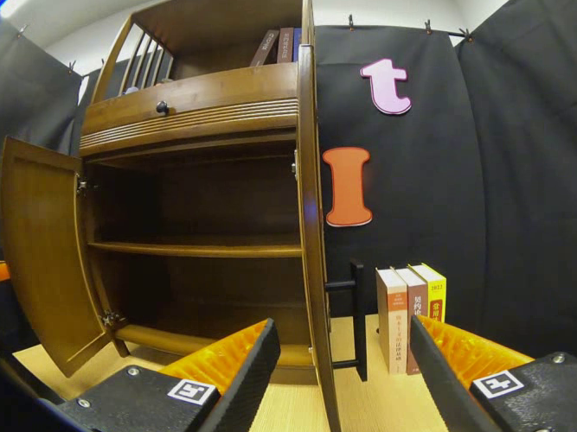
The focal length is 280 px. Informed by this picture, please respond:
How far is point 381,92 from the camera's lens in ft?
3.248

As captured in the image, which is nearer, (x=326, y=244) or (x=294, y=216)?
(x=294, y=216)

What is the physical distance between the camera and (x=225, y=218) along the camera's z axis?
0.904m

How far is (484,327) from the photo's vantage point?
0.890 metres

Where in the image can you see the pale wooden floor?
(380, 416)

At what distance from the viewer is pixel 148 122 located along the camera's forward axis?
52.2 cm

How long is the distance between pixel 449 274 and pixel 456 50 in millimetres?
1243

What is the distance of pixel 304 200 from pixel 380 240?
890 millimetres

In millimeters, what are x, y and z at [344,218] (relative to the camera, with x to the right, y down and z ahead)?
(207, 10, 1007)

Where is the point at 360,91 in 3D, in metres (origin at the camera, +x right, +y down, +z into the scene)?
(0.282, -0.586, 1.005)

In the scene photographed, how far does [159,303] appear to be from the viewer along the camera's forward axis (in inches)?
34.06

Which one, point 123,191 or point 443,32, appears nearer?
point 123,191

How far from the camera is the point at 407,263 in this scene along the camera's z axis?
983 millimetres

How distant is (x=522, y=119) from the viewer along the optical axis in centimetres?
67.4

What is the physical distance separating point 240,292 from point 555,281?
1077 millimetres

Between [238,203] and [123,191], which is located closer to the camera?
[123,191]

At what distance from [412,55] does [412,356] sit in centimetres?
133.2

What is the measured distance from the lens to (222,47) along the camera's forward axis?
0.920 m
